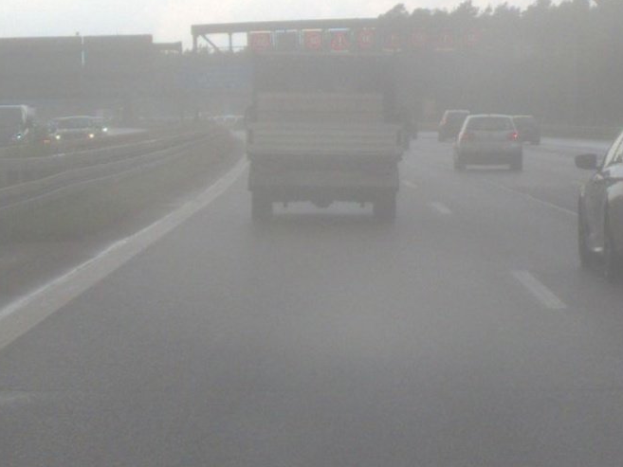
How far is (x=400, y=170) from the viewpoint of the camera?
41.7 metres

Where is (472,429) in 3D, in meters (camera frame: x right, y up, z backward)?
(0.76, -0.92, -15.32)

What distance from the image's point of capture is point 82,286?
27.1 metres

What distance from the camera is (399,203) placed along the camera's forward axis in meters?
42.1

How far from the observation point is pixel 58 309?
24537mm

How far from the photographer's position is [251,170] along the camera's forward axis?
4186 centimetres

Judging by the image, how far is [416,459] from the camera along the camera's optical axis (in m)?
13.9

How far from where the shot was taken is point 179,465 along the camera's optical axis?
45.9 ft

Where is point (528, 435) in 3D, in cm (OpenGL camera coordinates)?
(101, -94, -1519)

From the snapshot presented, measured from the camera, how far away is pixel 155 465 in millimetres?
13956

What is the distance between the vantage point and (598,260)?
26.2 meters

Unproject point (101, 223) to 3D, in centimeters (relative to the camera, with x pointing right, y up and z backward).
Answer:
(-249, 12, -3870)
